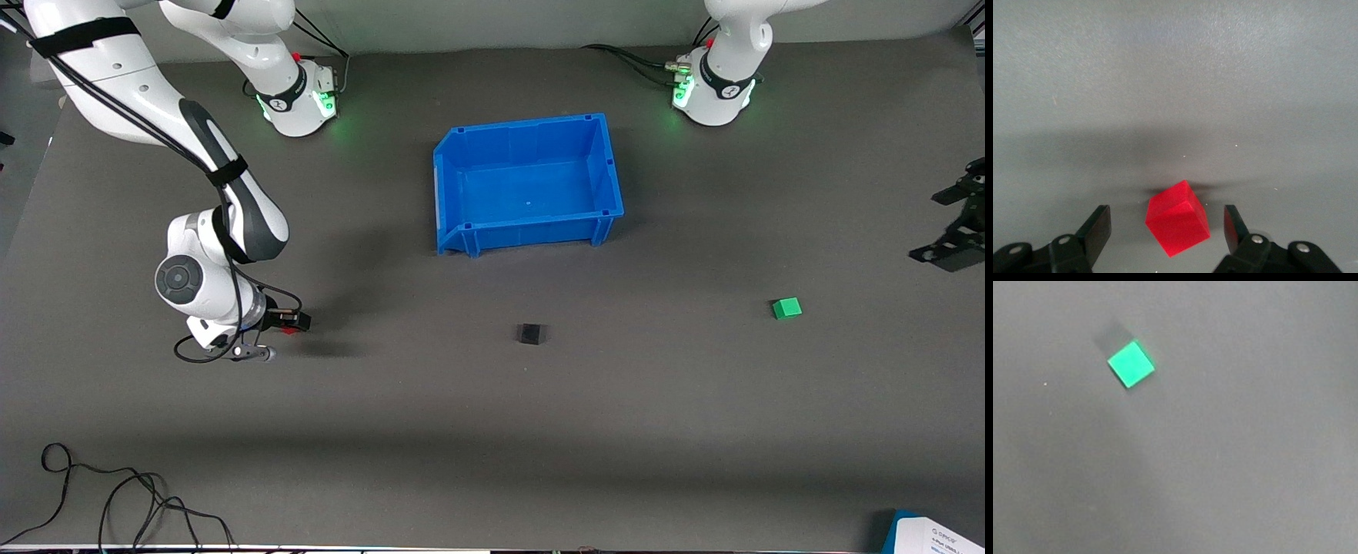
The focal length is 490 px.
<question>Distance of the surface at [1183, 327] from the lens?</question>
<answer>21.3 inches.</answer>
<question>In this picture, how far from the camera is the green cube seen at [1132, 365]?</question>
<answer>21.4 inches.</answer>
<question>Tell me the distance between the surface at [1348, 487] and the green cube seen at [1132, 365].</question>
<answer>11.2 inches.</answer>
